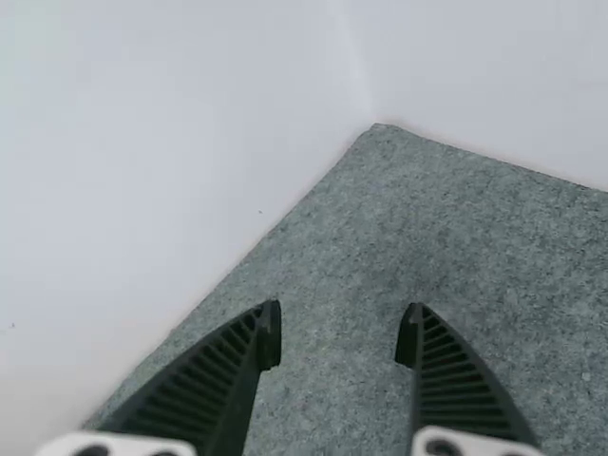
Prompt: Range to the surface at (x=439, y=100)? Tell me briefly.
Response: It's about 0.439 metres away.

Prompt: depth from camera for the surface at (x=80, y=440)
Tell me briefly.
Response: Estimated at 0.071 metres.

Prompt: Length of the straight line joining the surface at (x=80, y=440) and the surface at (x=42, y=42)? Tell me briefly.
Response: I'd say 0.299 metres.

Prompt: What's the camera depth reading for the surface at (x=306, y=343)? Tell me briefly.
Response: Approximately 0.383 metres.

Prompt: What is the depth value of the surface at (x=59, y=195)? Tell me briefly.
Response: 0.329 metres.

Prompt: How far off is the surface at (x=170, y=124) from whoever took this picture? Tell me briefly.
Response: The camera is 0.366 metres from the surface at (x=170, y=124).

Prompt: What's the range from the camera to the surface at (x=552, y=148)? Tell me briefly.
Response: The camera is 0.383 metres from the surface at (x=552, y=148).

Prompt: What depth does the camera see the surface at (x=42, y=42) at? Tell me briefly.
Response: Maybe 0.283 metres.

